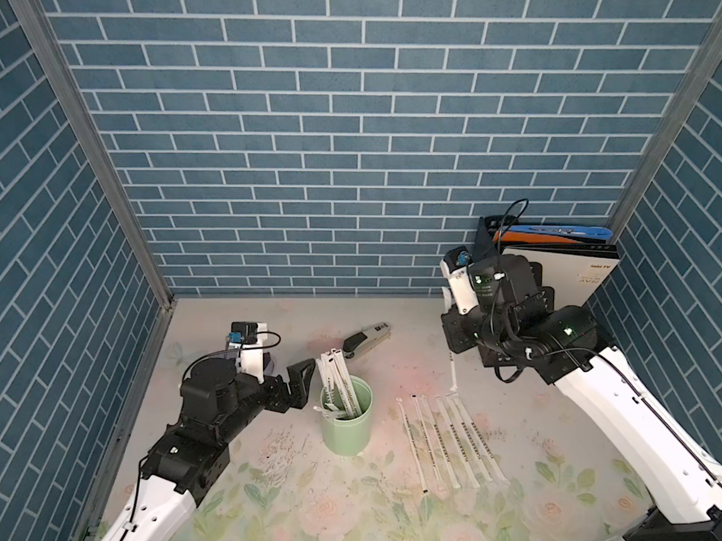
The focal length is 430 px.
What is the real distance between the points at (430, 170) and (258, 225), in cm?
44.2
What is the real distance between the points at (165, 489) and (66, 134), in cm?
77.0
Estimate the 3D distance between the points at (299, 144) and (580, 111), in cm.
58.7
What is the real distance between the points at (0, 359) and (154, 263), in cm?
53.3
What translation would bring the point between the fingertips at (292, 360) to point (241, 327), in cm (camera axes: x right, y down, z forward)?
-5.4, -5.5, -12.4
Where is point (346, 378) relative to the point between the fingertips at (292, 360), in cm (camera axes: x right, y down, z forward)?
9.1, 4.3, 12.8
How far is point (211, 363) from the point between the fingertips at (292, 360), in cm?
19.4
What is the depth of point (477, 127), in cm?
90.0
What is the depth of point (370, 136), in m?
0.916
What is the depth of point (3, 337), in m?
0.691
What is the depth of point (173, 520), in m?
0.491
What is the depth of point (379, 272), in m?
1.216
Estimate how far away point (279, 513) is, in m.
0.855
